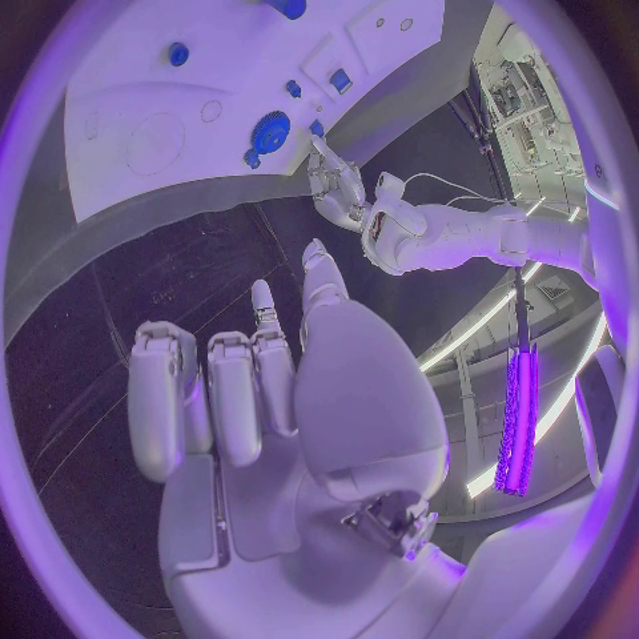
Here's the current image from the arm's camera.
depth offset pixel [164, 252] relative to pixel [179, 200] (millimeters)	360
